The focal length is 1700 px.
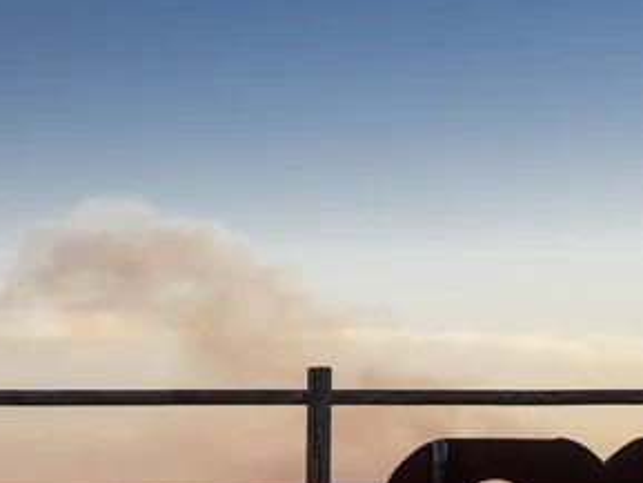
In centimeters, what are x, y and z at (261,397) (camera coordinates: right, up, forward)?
(-33, -86, 938)

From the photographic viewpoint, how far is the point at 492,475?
7.26 m

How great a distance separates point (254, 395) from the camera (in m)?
9.39

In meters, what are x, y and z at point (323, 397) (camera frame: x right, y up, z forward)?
(0.01, -0.87, 9.46)

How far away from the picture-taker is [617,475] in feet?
24.0

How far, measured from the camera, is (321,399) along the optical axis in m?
9.47

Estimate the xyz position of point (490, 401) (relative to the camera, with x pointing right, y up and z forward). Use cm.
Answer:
(93, -88, 931)

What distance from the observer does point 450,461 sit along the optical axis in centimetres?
722

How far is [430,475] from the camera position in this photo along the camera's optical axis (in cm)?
731

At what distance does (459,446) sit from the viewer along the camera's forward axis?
7.21 meters

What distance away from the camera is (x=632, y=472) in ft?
24.0

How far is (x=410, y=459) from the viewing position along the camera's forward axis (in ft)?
24.1
